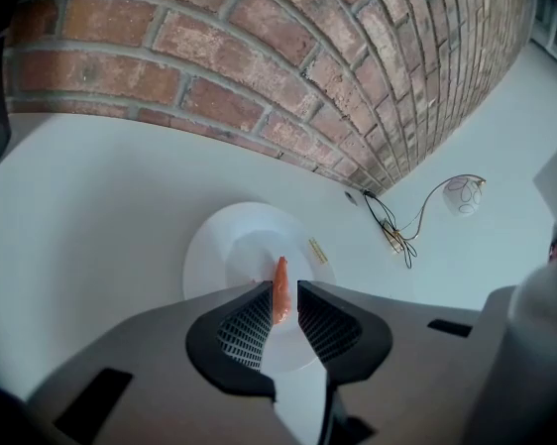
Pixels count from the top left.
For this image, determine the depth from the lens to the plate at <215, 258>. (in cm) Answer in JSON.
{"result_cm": 10.7}
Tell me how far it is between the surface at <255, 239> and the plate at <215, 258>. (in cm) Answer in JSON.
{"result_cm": 4.4}
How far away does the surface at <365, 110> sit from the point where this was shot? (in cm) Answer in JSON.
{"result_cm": 22.8}
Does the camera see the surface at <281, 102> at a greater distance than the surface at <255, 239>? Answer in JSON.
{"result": true}
